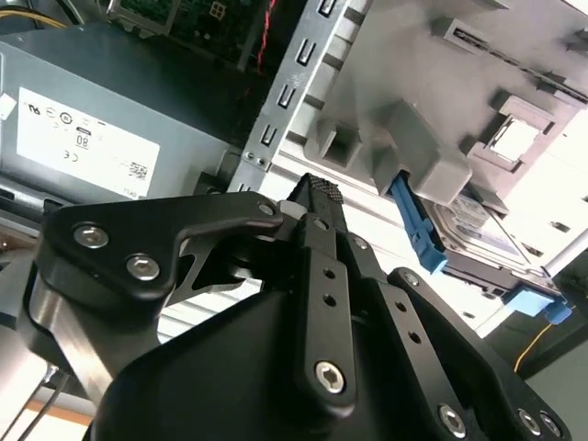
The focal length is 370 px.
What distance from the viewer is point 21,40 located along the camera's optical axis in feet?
0.629

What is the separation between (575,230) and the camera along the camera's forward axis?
0.411 metres

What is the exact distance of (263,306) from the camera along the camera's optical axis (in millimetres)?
82

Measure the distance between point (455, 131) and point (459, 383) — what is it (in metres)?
0.307

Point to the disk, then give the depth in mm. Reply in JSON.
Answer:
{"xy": [478, 229], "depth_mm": 292}

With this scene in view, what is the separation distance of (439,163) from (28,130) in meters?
0.241

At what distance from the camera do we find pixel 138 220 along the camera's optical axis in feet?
0.272

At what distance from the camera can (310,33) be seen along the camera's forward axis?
0.161 m

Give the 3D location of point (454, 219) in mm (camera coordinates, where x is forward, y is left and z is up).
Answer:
(287, -128, 0)

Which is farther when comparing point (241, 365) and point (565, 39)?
point (565, 39)

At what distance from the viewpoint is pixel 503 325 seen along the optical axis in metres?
1.633

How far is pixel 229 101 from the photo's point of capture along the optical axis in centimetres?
26.0

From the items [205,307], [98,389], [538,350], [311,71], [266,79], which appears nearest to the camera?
[98,389]

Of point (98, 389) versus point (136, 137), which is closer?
point (98, 389)

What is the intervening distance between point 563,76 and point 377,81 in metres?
0.153

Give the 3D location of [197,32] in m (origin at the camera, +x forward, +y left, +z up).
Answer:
(0.294, 0.077, 0.151)

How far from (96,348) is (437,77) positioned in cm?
34.2

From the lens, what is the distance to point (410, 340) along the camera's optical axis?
0.267 ft
